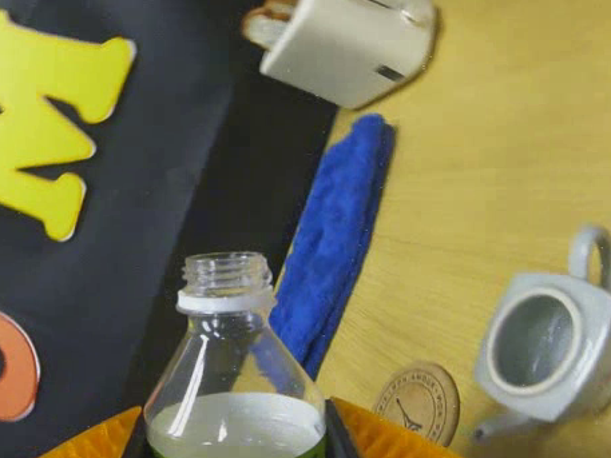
The surface at (182, 199) — depth? Use millimeters. Answer in JSON.
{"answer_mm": 558}
Please report the distance between the lens and the surface at (107, 59). Use millimeters. Answer in JSON.
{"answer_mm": 504}
At what distance from the camera does the surface at (340, 422) appear? Use millimeters. Answer in JSON.
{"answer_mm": 124}
